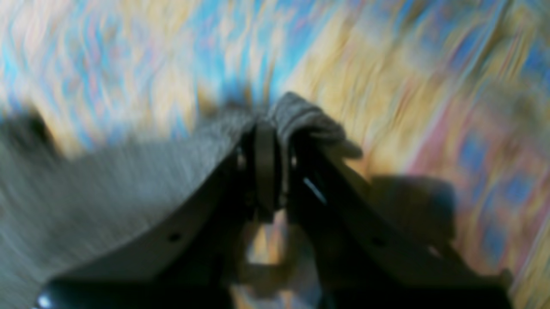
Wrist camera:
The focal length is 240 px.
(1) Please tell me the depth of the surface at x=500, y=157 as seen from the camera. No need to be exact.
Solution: Approximately 14 cm
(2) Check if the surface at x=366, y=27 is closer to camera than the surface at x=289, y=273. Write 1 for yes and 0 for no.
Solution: 0
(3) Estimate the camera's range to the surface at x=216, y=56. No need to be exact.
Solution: Approximately 18 cm
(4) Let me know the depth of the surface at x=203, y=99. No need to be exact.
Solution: Approximately 18 cm
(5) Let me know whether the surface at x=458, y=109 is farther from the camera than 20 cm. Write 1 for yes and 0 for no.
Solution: 0
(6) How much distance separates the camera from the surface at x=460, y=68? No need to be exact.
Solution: Approximately 15 cm
